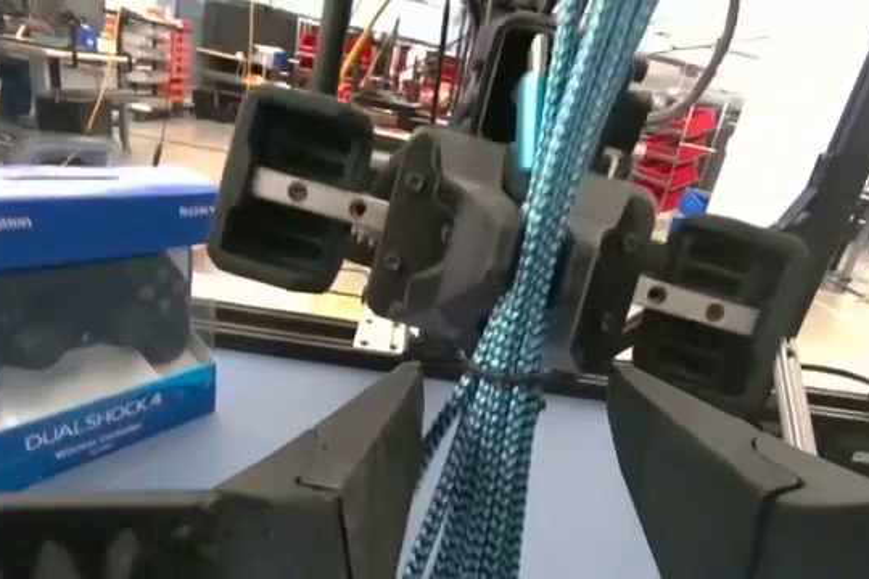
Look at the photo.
The side offset from the fingertips to the blue box near (86,367) works out to 11.4 inches left.
Along the camera's viewing axis, the blue box near (86,367) is 14.7 inches out.
